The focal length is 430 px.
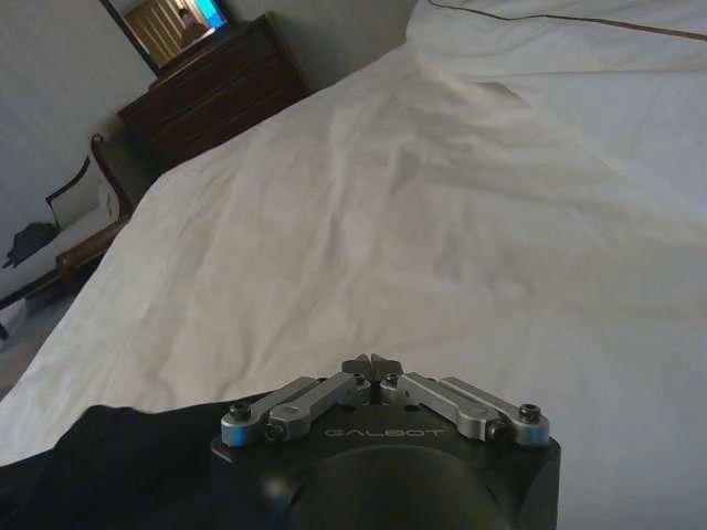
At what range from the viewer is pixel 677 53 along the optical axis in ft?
1.30

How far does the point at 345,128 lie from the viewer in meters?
0.92

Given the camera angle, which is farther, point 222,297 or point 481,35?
point 481,35

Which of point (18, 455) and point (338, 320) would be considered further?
point (18, 455)

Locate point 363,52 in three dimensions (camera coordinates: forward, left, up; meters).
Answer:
(3.109, -0.109, 1.557)

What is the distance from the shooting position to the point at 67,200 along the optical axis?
3407 mm

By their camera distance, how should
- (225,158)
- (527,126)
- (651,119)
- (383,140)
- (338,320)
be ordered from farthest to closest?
(225,158), (383,140), (527,126), (338,320), (651,119)

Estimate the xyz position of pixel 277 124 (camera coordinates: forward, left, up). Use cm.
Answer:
(131.8, 21.7, 43.9)

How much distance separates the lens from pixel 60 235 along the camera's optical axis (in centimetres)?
325.5

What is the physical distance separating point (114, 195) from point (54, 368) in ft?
7.78

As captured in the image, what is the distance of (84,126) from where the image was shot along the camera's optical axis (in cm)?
319.1

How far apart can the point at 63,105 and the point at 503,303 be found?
3.70 metres

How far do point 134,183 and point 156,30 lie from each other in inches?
41.12

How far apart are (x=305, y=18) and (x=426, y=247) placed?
9.897ft

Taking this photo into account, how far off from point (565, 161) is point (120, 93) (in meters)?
3.42

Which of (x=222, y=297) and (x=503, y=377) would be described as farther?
(x=222, y=297)

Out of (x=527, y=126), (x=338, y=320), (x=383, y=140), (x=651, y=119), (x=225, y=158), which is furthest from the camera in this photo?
(x=225, y=158)

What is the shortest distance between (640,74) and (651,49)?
5.3 centimetres

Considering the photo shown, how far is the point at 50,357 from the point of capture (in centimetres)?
82.1

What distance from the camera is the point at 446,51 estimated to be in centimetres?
93.4

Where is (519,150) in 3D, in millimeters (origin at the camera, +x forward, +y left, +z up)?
(557, -221, 152)

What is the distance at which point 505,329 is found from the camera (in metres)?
0.37

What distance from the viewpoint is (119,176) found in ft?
9.07
